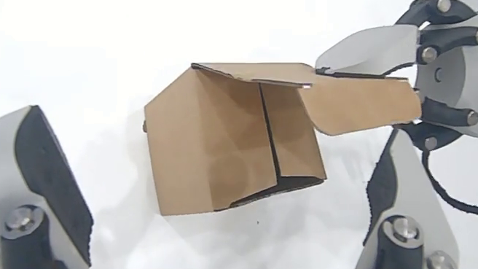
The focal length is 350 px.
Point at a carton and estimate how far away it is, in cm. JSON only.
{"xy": [218, 156], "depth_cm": 18.7}
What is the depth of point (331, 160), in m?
0.336
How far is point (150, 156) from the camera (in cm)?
24.2
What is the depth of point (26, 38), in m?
0.230
